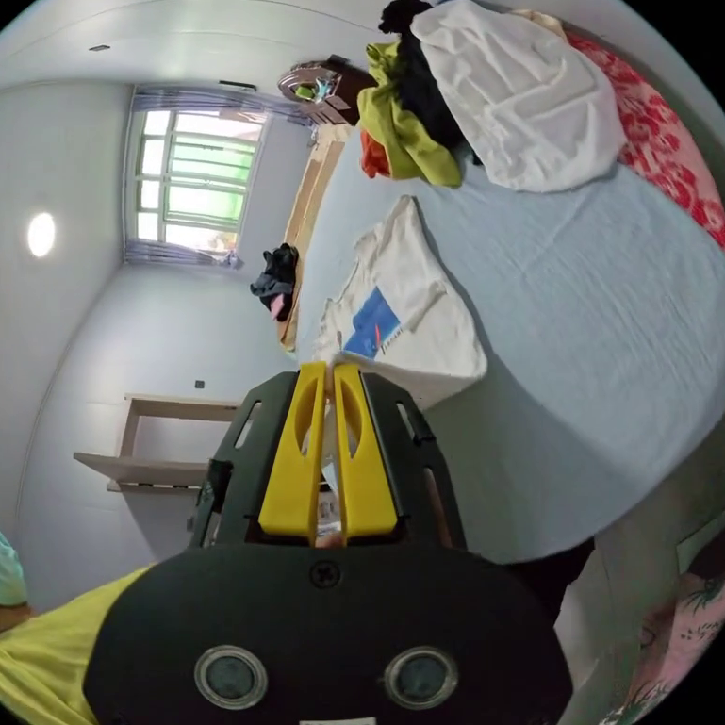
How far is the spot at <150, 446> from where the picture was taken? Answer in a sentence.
I'd say 220.7 cm.

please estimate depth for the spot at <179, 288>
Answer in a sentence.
Its depth is about 339.4 cm.

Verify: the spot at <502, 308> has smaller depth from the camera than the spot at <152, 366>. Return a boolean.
true

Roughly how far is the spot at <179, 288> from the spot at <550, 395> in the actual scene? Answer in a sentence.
I get 453.8 cm.

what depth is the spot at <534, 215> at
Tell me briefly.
28.6 cm from the camera.

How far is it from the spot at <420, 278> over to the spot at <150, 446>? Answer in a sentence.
It comes to 317.9 cm.

